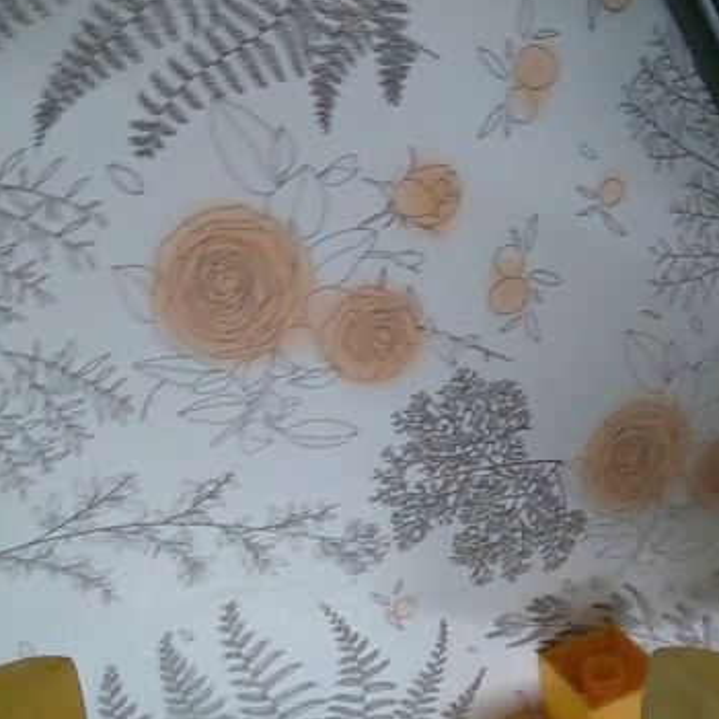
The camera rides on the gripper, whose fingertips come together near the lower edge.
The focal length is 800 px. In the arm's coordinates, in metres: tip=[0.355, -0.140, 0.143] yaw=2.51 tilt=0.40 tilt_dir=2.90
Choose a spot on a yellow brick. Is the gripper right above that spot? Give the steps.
Yellow brick: pixel (594, 672)
Going straight down, the gripper lands at: (180, 395)
Error right in the picture ≈ 0.125 m
Error up in the picture ≈ -0.108 m
Picture right, in the arm's axes = (cos(yaw), sin(yaw)) = (cos(2.51), sin(2.51)) = (-0.807, 0.590)
Picture up, in the arm's axes = (-sin(yaw), cos(yaw)) = (-0.590, -0.807)
Move = error right × picture right + error up × picture up = 0.125 × (-0.807, 0.590) + (-0.108) × (-0.590, -0.807) = (-0.037, 0.161) m
New position = tip + move = (0.355, -0.140) + (-0.037, 0.161) = (0.318, 0.021) m
Distance to move = √((-0.037)² + 0.161²) = 0.165 m
Lined up (within 0.02 m)? 0.165 ≥ 0.02, so no
